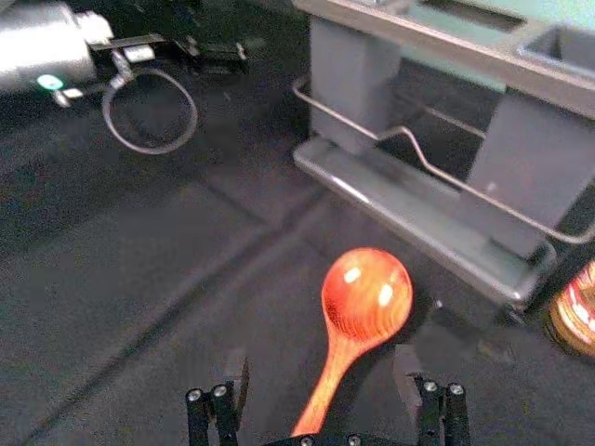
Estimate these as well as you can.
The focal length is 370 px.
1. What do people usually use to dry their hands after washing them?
A towel
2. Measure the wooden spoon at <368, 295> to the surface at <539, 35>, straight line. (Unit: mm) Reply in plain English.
Looks like 185 millimeters.
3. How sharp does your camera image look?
Somewhat blurry and grainy
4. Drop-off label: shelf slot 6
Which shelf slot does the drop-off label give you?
The label gives shelf slot 6.
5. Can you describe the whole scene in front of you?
A shiny orange-brown wooden spoon lies on a dark cloth between your gripper's fingers. Behind it is a grey rack with bins and a wire rail, and a metal cylinder with a ring attached is at the upper left. Part of a jar-like object shows at the right edge.
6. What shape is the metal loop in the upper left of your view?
A round ring
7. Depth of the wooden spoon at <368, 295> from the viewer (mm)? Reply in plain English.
The camera is 269 millimeters from the wooden spoon at <368, 295>.
